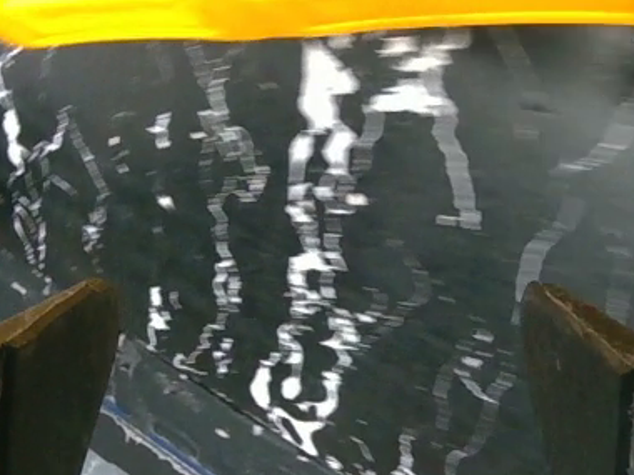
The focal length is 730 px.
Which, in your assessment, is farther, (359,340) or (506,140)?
(359,340)

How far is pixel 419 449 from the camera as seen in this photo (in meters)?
0.30

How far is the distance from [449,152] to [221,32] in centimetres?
8.0

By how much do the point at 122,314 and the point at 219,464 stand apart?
98 mm

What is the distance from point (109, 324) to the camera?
147 mm

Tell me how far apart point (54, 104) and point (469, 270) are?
20.2 centimetres

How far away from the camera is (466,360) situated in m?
0.27

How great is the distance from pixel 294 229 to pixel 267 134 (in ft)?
0.13

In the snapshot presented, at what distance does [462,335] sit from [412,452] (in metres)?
0.07

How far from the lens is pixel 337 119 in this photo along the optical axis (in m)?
0.25

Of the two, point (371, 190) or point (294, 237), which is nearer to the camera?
point (371, 190)

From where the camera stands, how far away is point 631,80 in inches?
7.42

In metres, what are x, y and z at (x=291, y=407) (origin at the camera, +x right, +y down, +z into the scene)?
(-0.011, 0.078, 0.337)

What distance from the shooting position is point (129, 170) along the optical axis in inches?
12.66

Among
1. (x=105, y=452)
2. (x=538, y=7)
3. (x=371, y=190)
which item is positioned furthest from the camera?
(x=105, y=452)

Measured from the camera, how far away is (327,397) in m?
0.32

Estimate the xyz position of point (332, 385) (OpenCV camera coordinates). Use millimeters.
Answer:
(7, 64, 314)

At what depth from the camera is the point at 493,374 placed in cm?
26.2

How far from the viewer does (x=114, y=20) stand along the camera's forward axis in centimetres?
23.0

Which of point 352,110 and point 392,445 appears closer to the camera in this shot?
point 352,110

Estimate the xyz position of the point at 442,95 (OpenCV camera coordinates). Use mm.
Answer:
(39, -44, 221)

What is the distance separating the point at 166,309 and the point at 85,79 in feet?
0.38

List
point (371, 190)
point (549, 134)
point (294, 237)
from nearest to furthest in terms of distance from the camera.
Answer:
point (549, 134)
point (371, 190)
point (294, 237)
